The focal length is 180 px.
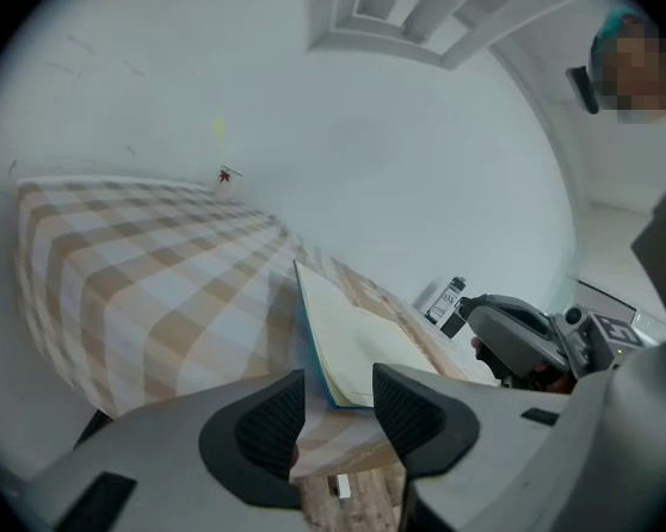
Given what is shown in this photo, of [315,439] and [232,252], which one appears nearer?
[315,439]

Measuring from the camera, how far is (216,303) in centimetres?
15.0

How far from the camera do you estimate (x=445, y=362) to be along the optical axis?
1.210 ft

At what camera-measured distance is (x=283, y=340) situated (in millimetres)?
162

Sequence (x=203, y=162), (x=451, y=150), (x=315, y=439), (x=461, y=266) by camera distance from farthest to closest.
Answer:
(x=461, y=266), (x=451, y=150), (x=203, y=162), (x=315, y=439)

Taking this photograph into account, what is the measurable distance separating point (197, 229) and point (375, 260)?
64.0cm

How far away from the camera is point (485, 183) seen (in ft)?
2.293

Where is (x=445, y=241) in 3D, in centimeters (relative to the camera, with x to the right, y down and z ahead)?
(53.8, -12.2, 76.4)

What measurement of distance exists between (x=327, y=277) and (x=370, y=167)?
1.590 feet

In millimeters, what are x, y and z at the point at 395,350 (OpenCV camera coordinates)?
(102, 137, 264)

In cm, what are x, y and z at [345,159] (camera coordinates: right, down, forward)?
(4.4, -40.2, 61.8)

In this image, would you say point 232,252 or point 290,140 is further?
point 290,140

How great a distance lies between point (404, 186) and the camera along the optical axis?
670mm

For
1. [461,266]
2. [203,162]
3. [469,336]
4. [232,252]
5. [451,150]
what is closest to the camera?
[232,252]

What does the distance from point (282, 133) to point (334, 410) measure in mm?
773

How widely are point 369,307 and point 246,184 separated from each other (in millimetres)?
601

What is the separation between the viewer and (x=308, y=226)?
0.673 meters

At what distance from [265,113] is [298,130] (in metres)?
0.146

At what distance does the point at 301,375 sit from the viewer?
94 millimetres

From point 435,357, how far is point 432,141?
825 mm

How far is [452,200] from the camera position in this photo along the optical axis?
71.0 centimetres

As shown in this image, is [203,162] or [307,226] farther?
[307,226]

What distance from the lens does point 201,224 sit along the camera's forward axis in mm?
269
